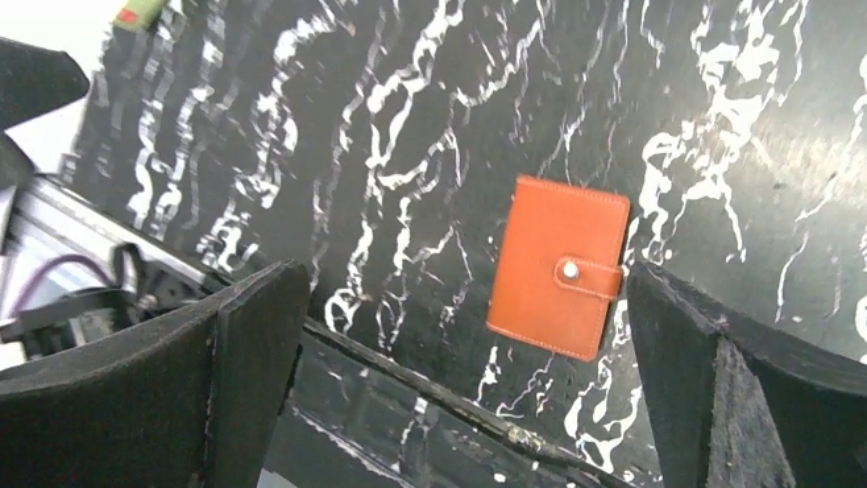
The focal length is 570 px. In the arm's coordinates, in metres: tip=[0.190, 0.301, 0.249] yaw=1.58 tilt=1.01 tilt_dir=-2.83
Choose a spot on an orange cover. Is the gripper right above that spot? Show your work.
Orange cover: at (556, 285)
Where the gripper would land: (633, 257)
Gap right in the image ≈ -0.045 m
Gap up in the image ≈ -0.018 m
Image right, in the arm's axes = (cos(yaw), sin(yaw)) = (cos(1.58), sin(1.58)) = (-0.009, 1.000)
Image up, in the arm's axes = (-sin(yaw), cos(yaw)) = (-1.000, -0.009)
Move = gap right * image right + gap up * image up = -0.045 * (-0.009, 1.000) + (-0.018) * (-1.000, -0.009) = (0.018, -0.045) m
Goal = tip + move = (0.190, 0.301) + (0.018, -0.045) = (0.208, 0.256) m
Distance to move = sqrt(0.018^2 + (-0.045)^2) = 0.048 m
Lined up (within 0.02 m)? 0.048 >= 0.02, so no
